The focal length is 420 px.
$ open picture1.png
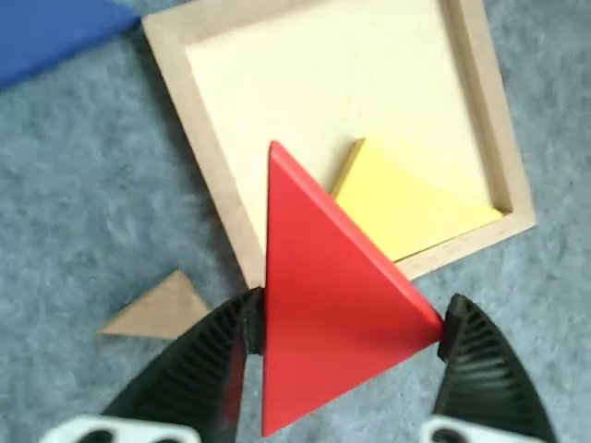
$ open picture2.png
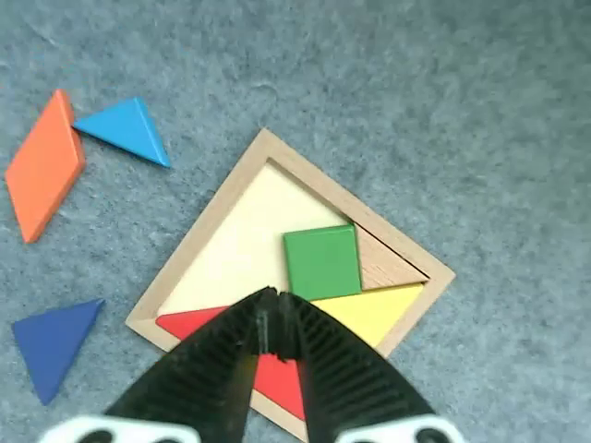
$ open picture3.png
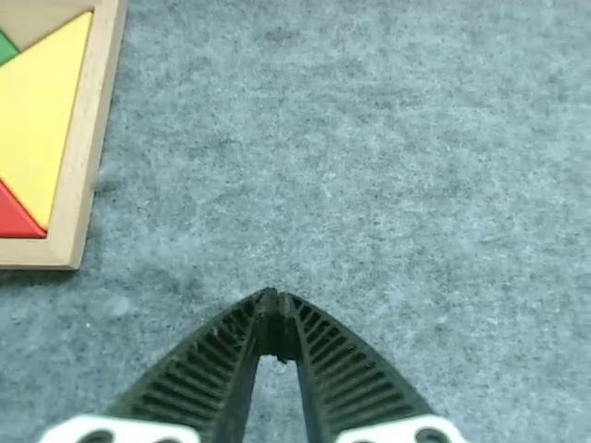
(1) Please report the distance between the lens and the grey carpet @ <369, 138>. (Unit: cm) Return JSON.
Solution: {"estimate_cm": 17.3}
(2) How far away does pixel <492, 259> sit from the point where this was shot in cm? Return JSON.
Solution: {"estimate_cm": 15.9}
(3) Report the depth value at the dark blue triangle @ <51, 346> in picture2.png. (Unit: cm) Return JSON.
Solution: {"estimate_cm": 21.3}
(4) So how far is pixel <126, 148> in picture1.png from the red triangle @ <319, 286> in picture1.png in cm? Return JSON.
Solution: {"estimate_cm": 9.1}
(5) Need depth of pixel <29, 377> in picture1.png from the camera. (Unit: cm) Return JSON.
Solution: {"estimate_cm": 15.1}
